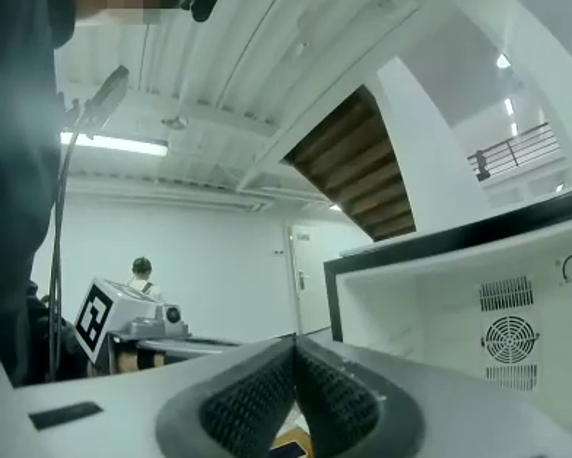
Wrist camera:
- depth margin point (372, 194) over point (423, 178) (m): 1.43
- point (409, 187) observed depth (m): 1.26
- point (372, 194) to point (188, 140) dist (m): 2.34
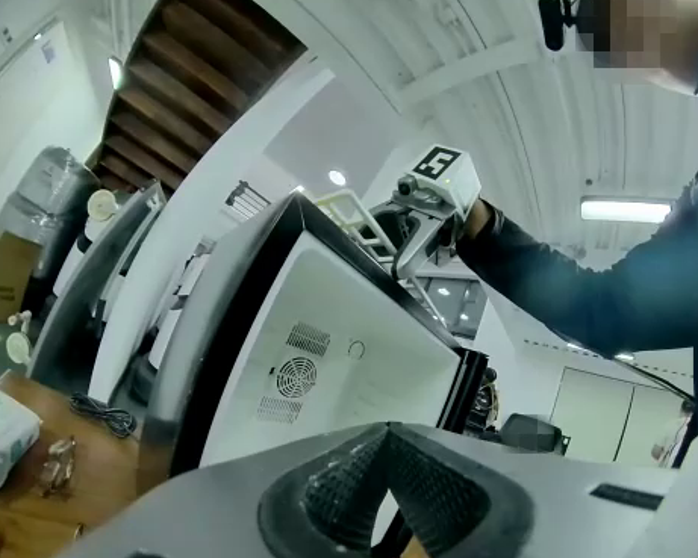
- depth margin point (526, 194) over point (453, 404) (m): 1.30
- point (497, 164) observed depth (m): 1.62
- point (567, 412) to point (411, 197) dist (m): 5.93
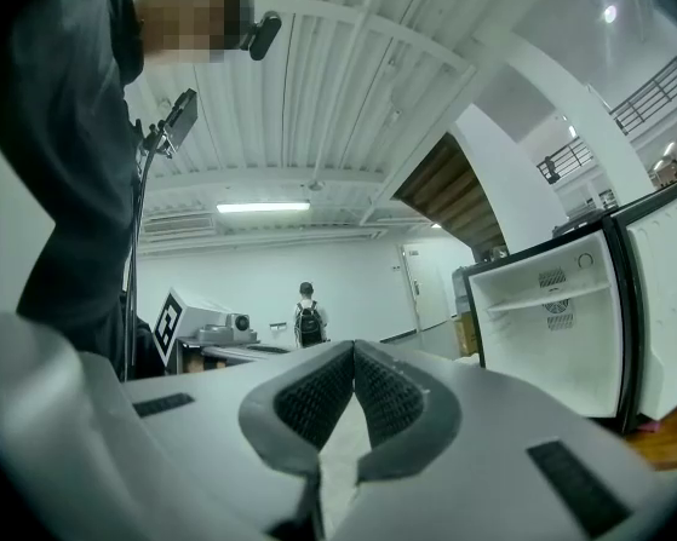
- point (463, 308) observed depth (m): 2.29
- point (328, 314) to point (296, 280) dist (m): 0.88
